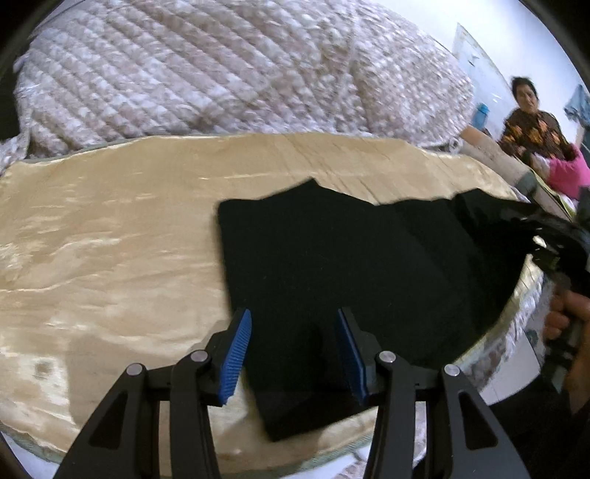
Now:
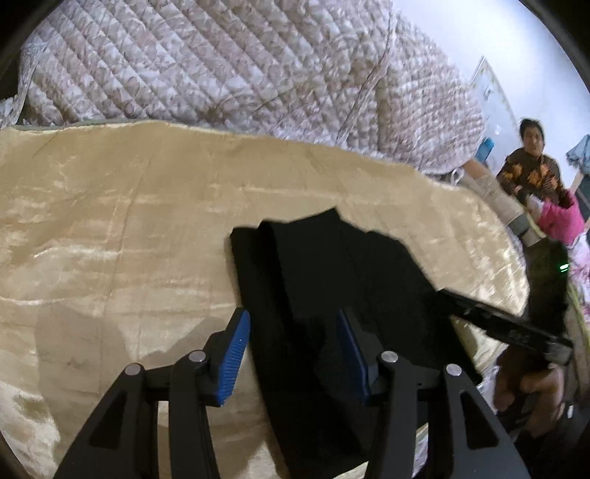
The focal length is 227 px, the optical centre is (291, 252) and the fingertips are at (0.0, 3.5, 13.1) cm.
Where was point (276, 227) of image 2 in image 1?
[255, 203]
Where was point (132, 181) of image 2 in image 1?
[130, 186]
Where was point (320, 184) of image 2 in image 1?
[304, 165]
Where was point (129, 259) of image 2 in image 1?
[129, 241]
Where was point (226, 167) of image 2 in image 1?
[215, 163]
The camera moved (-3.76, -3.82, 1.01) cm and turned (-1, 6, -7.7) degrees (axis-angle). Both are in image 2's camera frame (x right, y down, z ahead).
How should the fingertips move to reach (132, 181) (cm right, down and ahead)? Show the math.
In image 1: (130, 186)
Lens distortion: too large to triangulate
Depth by eye ~ 19.1 cm
Right of the camera ~ -17.1 cm
Down from the camera ~ -7.6 cm
Offset = (right, down, depth) - fingertips = (-17.1, -7.6, 19.1) - (0.0, 3.5, 13.1) = (-17.1, -11.1, 6.0) cm
If I closed now, would that point be between the fingertips? no
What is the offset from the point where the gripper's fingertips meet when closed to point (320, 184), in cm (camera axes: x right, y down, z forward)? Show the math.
In image 1: (304, 165)
Lens distortion: small
Without the rotation = (304, 165) rotated by (1, -6, 7.7) degrees = (292, 162)
Disparity in x = 292 - 320 = -28 px
Pixels from centre = 292 - 291 = 1 px
Depth = (focal length * move right - pixels from centre * move ahead) / disparity = (227 * (-3.76) - 1 * 1.01) / (-28) = (-853.52 - 1.01) / (-28) = -854.53 / (-28) = 30.5 cm
Right of the camera ~ 4.1 cm
Down from the camera ~ -9.6 cm
Offset = (right, down, depth) - fingertips = (4.1, -9.6, 30.5) - (0.0, 3.5, 13.1) = (4.1, -13.1, 17.4) cm
If I closed now, would that point be between the fingertips? no
